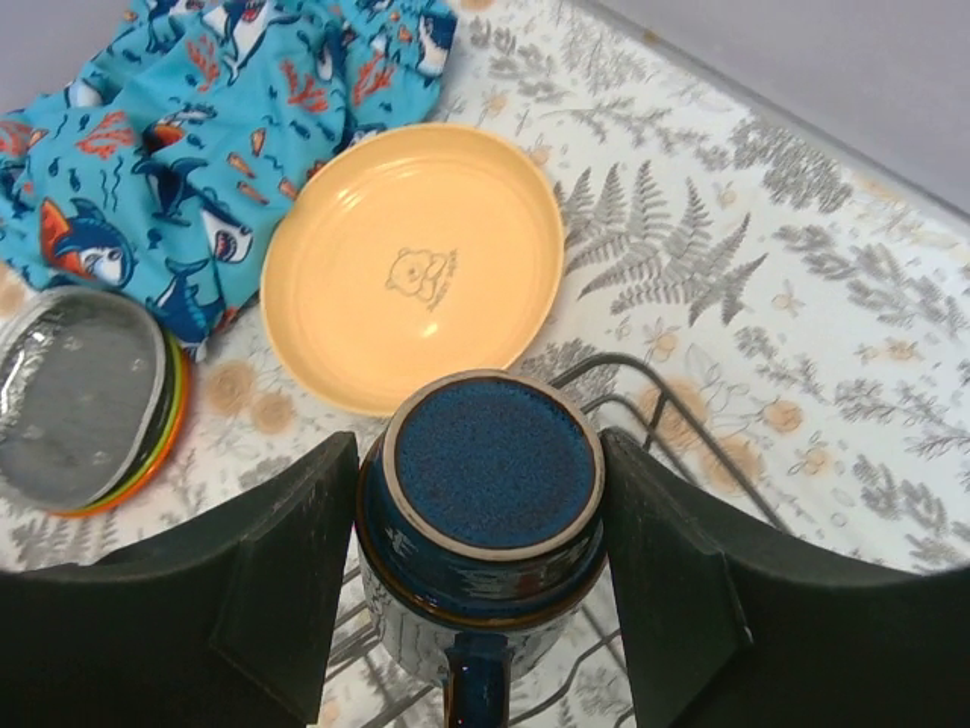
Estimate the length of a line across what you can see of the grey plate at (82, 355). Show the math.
Real span ≈ 14.8 cm
Edge pixels: (83, 288), (83, 507)
Apparent span = 507 - 288 = 219 px
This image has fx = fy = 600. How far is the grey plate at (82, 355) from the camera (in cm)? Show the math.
Depth = focal length · real span / apparent span = 600 · 14.8 / 219 = 40.5 cm
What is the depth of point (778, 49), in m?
0.352
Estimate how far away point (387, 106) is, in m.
0.428
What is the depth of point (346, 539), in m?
0.134
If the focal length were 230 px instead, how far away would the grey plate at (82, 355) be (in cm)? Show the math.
Depth = focal length · real span / apparent span = 230 · 14.8 / 219 = 15.5 cm
